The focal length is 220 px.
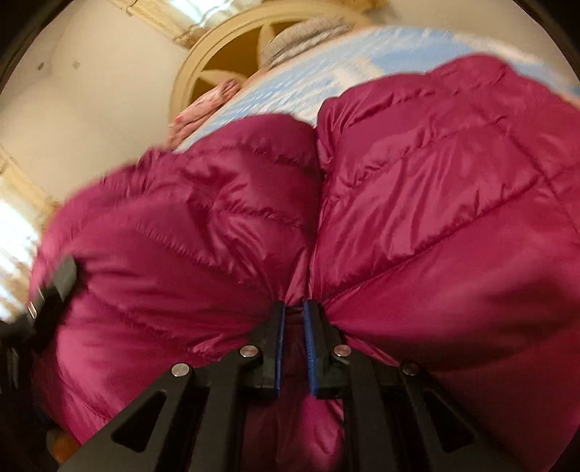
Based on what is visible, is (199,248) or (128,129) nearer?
(199,248)

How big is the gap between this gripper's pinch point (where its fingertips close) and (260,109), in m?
0.485

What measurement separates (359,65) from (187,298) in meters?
0.455

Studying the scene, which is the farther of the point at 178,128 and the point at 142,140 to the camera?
the point at 142,140

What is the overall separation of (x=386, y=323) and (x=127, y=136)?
8.316 ft

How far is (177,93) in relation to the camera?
1.306 m

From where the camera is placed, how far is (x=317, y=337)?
0.080 meters

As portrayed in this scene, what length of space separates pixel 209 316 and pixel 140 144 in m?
2.406

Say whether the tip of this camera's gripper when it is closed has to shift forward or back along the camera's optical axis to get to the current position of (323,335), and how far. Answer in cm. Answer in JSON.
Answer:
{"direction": "back", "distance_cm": 4.7}

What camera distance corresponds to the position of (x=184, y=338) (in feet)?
0.306

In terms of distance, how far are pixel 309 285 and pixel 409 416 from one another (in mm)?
84

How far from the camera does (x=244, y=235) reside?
0.400 ft

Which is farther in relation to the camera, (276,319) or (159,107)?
(159,107)

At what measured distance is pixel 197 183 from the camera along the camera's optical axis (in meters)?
0.138

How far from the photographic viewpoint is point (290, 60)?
0.849 metres

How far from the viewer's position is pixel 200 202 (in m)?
0.132

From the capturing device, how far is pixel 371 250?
95 mm

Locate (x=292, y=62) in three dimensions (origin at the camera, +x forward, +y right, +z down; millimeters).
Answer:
(732, 3, -813)

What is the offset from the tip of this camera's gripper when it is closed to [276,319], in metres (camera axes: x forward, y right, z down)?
(-0.036, -0.008, -0.005)

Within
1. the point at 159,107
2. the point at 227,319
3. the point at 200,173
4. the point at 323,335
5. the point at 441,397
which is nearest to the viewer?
the point at 441,397

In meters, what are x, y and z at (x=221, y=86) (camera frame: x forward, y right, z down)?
(1.051, -0.431, -0.983)

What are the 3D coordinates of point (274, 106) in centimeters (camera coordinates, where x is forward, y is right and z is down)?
(39.7, -3.7, -29.5)

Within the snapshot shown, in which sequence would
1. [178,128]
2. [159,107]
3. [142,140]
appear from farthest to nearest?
[142,140] → [159,107] → [178,128]

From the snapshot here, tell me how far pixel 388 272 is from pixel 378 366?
41 millimetres

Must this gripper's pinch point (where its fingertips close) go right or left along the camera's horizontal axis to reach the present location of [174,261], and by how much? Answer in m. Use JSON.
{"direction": "left", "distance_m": 0.066}

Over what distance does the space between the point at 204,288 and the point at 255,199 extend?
2.26 inches

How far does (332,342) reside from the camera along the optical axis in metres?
0.078
